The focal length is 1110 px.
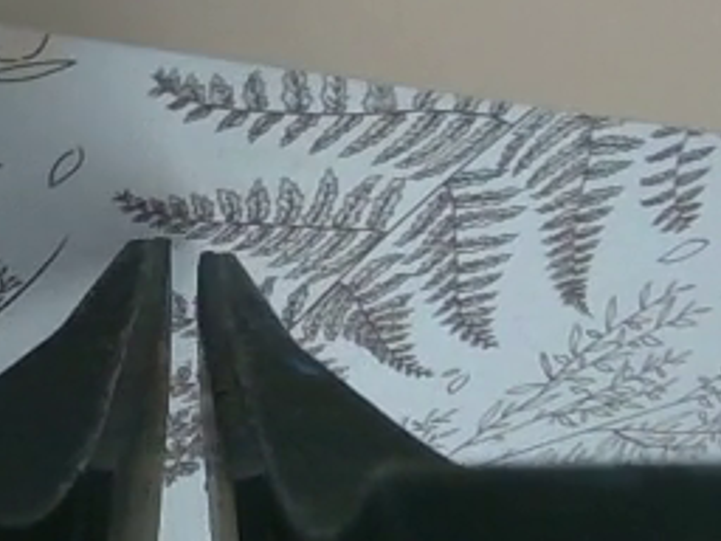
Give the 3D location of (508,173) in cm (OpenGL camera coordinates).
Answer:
(2.2, 1.5, -17.2)

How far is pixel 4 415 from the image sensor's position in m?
0.086

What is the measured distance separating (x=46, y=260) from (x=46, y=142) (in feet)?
0.069

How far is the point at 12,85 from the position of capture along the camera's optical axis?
5.00 inches

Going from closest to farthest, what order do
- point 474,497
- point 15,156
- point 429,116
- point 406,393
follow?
point 474,497 → point 15,156 → point 429,116 → point 406,393

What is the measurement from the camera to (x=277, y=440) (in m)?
0.085

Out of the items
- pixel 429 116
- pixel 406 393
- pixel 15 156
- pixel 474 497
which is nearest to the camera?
pixel 474 497

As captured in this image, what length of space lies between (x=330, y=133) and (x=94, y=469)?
0.083 m

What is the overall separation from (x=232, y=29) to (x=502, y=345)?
0.299 feet

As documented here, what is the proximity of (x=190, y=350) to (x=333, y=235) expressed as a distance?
0.030 meters

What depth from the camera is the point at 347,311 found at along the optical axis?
0.182 m

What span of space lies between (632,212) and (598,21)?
4.4 cm

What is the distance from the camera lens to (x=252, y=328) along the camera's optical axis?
0.364ft

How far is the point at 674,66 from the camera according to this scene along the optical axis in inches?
6.65

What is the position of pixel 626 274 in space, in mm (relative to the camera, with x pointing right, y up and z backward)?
(46, 0, -204)

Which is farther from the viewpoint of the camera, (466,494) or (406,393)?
(406,393)

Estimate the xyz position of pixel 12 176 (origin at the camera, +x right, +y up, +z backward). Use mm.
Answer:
(-44, 12, -137)

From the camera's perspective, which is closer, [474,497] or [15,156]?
[474,497]

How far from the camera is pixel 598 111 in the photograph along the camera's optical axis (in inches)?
6.68

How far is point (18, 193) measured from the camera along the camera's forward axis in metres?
0.139

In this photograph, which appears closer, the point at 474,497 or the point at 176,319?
the point at 474,497

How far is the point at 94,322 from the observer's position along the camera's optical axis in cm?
11.0
